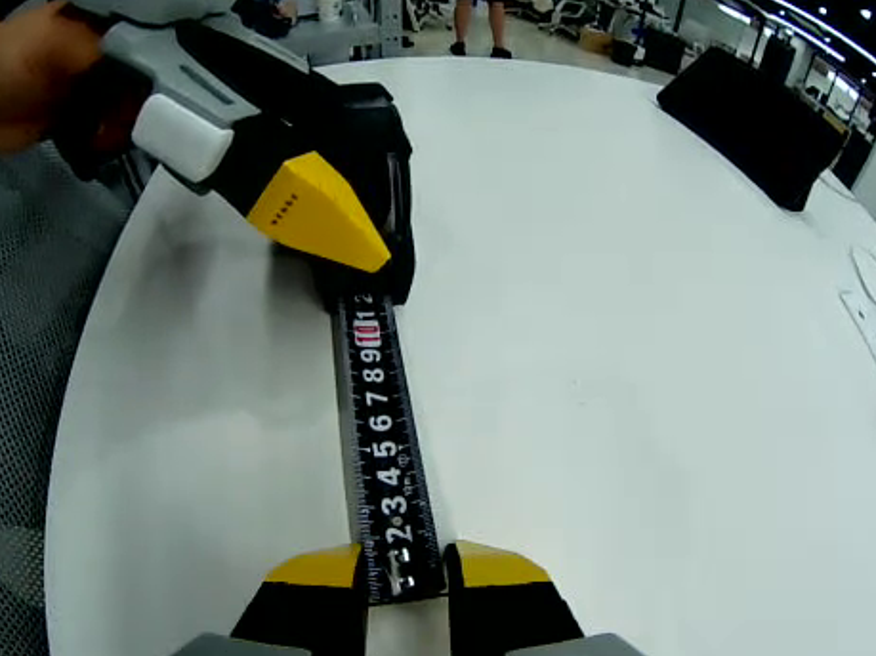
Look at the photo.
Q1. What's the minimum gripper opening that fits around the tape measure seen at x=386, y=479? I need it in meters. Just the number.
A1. 0.022

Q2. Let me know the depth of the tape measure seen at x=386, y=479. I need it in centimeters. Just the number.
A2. 12.3

